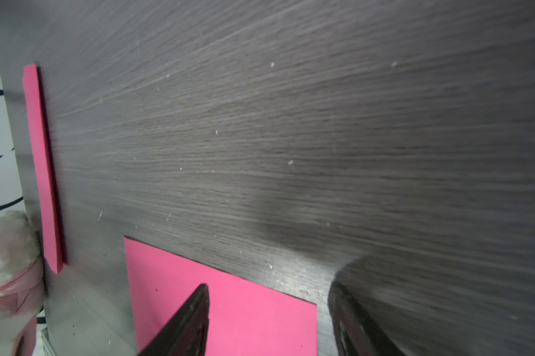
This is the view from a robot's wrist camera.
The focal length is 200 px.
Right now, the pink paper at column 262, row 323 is 4.6 cm from the gripper tips.
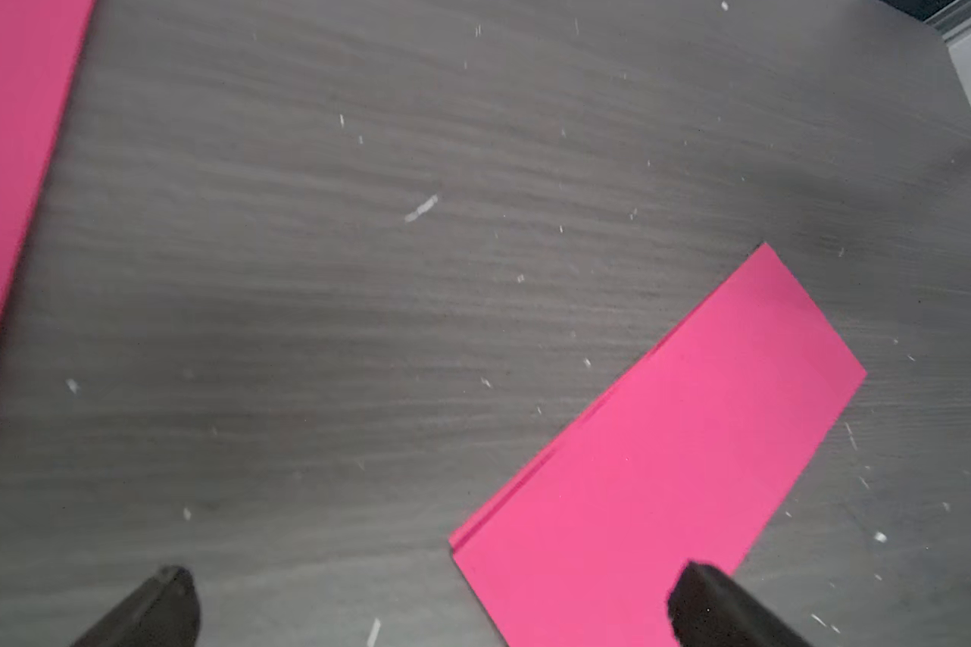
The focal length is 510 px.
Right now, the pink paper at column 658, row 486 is 20.5 cm from the gripper tips.
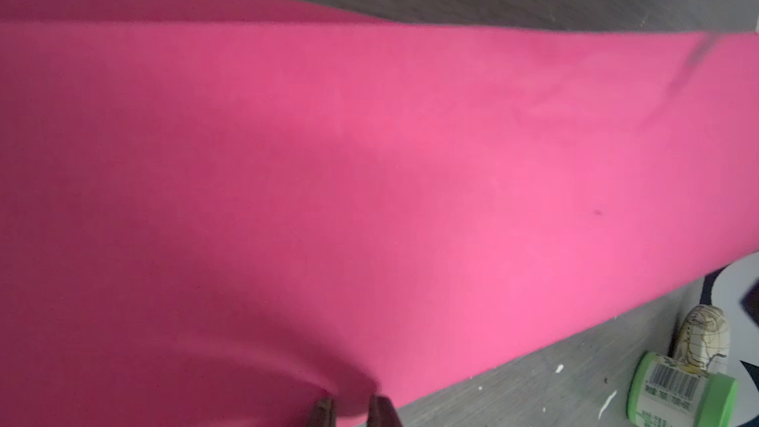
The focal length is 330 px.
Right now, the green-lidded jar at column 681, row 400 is 32.7 cm from the gripper tips.
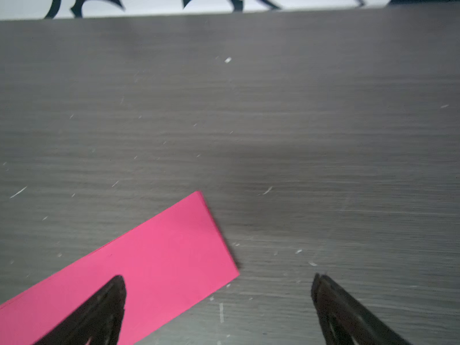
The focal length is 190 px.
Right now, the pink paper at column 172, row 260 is 14.9 cm from the gripper tips.
